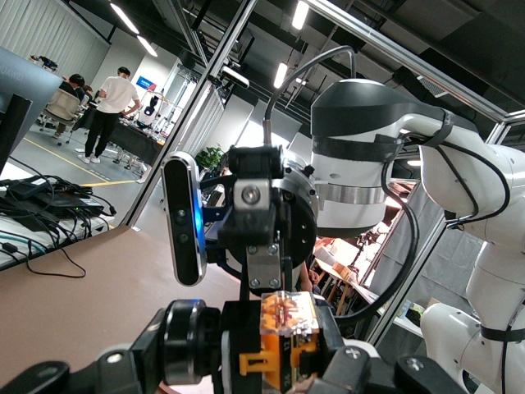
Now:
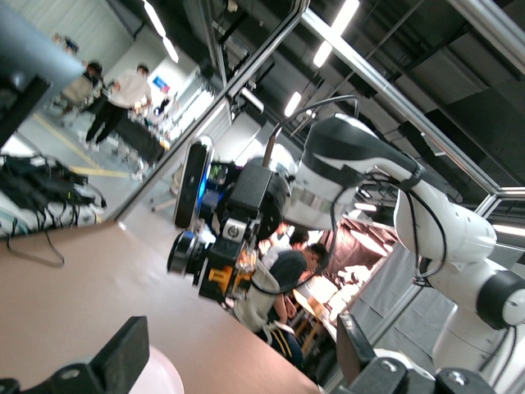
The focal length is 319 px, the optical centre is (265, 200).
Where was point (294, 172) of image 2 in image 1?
moved
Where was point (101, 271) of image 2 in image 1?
[123, 274]
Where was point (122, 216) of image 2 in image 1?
[133, 219]
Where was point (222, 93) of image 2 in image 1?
[204, 76]
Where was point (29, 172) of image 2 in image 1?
[32, 194]
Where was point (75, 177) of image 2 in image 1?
[79, 191]
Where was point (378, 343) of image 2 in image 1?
[409, 293]
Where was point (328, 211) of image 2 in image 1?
moved
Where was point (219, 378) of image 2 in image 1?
hidden
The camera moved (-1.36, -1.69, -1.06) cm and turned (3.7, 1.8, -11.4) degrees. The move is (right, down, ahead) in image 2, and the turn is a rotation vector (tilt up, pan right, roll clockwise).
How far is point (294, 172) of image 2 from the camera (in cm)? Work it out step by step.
Same point in image 1: it moved, so can't triangulate
Depth ≈ 45.9 cm
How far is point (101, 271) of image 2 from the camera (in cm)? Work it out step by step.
Same point in image 1: (123, 274)
Lens distortion: small
Corrected for the turn = (123, 274) rotated by (-3.7, -1.8, 11.4) degrees = (94, 266)
Shift in x = 94 − 101 = -7 px, too small to triangulate
Depth ≈ 90.1 cm
